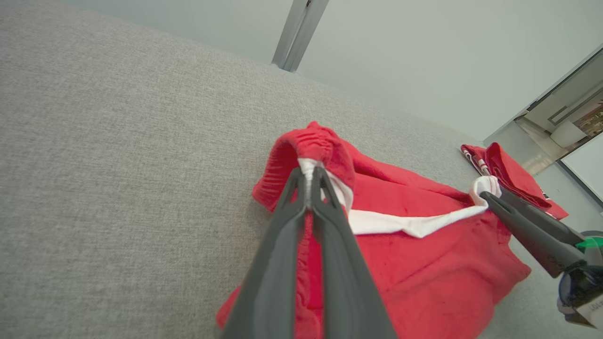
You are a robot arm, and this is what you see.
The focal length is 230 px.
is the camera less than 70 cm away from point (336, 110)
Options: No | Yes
Yes
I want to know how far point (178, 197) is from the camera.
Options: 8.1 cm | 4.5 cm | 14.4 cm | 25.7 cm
14.4 cm
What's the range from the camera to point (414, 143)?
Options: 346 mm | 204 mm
346 mm
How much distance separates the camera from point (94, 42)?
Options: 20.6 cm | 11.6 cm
20.6 cm
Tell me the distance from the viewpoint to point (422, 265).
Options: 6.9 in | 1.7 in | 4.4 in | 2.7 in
6.9 in
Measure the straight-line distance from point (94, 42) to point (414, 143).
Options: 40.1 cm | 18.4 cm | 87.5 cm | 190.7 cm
40.1 cm
